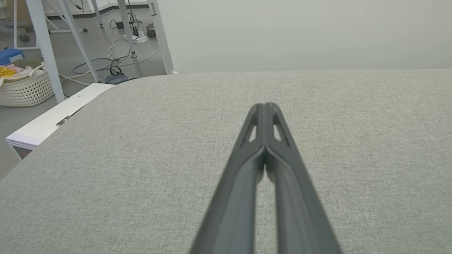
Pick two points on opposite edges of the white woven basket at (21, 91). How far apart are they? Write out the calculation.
Actual size ≈ 12.9 cm
Edges: (16, 80), (27, 106)
Size in the image = √((27 − 16)² + (106 − 80)²) = 28 px
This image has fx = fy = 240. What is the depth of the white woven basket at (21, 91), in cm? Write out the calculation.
Distance = focal length × actual size / size in the image = 240 × 12.9 / 28 = 110.6 cm
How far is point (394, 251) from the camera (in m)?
0.187
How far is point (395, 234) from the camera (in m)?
0.198
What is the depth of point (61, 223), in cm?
22.5
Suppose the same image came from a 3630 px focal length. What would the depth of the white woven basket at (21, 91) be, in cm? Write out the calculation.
Distance = focal length × actual size / size in the image = 3630 × 12.9 / 28 = 1672.4 cm
